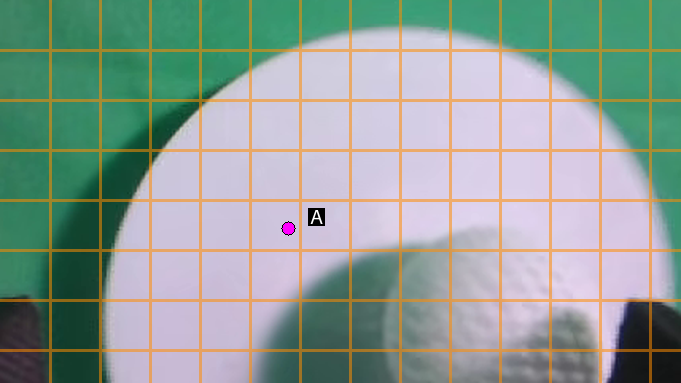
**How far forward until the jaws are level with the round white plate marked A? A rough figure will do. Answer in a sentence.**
For the fingertips to be even with the round white plate marked A, the arm must advance 0.05 metres.

